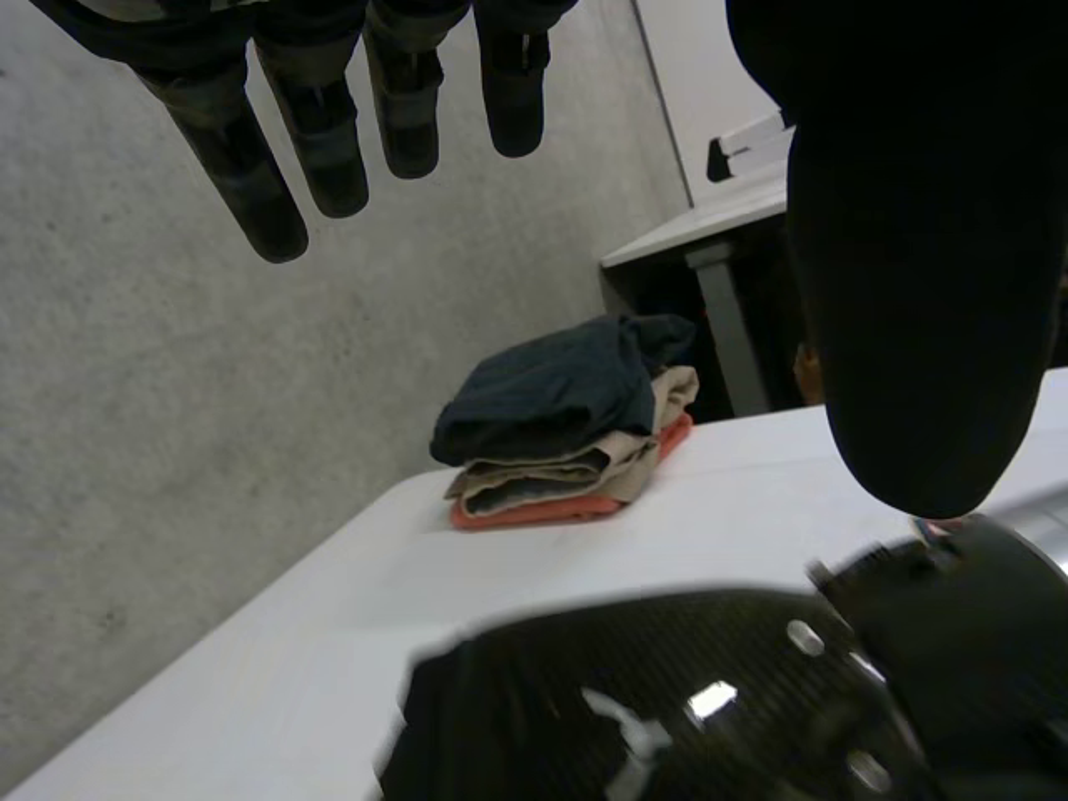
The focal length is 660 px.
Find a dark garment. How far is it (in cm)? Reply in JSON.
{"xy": [546, 396], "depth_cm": 58.7}
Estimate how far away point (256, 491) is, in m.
0.787
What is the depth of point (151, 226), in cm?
73.0
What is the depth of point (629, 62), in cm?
233.0
